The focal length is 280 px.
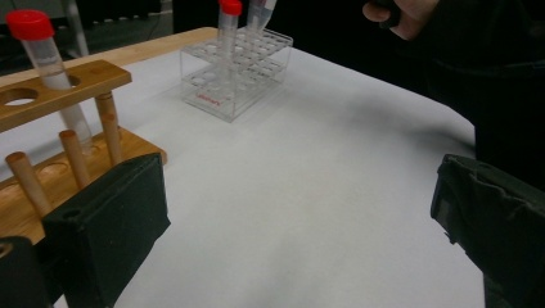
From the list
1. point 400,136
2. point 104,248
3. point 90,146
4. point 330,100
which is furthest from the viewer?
point 330,100

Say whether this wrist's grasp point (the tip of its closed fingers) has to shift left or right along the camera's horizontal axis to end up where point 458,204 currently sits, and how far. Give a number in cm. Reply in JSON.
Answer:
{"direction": "right", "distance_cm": 4.2}

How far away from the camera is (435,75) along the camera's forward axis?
357mm

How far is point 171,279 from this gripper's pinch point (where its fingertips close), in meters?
0.141

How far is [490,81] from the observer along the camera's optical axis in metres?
0.309

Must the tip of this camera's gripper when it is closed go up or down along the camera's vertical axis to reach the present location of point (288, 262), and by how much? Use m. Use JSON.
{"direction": "down", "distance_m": 0.078}

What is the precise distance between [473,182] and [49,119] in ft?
1.215

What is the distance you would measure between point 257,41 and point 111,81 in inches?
8.81

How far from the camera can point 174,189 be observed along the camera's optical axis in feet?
0.843

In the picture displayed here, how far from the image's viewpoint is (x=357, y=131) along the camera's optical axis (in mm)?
388

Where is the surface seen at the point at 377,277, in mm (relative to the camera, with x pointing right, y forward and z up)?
(84, 223, -99)

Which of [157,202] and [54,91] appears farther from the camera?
[54,91]

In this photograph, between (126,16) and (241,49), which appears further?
(126,16)

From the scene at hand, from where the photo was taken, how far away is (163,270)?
7.87 inches

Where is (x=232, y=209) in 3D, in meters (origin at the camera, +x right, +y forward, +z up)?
(-0.036, 0.251, -0.050)

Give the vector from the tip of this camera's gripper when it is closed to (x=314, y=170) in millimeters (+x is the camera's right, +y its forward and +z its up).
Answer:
(37, 198, -10)

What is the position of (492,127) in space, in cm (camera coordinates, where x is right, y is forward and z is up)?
(27.5, 34.6, 3.4)

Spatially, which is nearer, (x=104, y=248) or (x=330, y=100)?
(x=104, y=248)

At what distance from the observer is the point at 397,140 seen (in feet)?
1.270

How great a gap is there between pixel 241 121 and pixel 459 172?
0.302 metres

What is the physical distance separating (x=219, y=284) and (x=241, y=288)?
0.016 m

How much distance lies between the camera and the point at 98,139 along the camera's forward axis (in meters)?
0.265

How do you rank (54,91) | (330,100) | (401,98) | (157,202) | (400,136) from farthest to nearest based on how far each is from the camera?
(401,98), (330,100), (400,136), (54,91), (157,202)

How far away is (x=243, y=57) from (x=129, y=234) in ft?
1.018

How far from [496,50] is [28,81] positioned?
423 millimetres

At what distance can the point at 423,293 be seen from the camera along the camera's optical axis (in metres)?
0.218

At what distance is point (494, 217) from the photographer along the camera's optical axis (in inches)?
2.65
